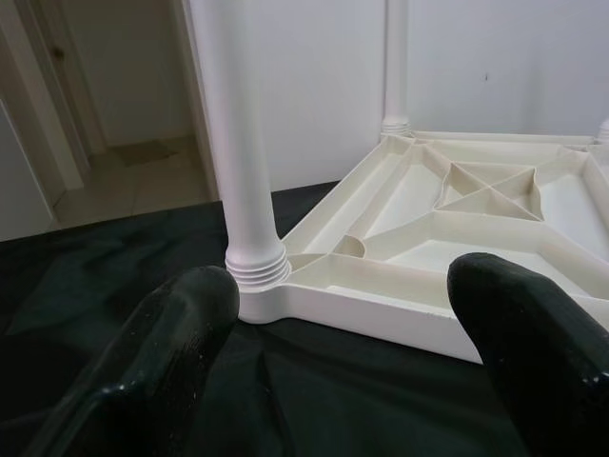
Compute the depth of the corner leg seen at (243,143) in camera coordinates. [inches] 10.5 inches
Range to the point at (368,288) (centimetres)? 34.4 centimetres
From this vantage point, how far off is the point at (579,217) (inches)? 17.0 inches
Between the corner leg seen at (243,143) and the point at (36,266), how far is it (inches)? 13.7 inches
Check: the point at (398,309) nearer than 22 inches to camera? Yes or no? yes
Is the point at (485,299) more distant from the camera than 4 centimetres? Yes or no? yes
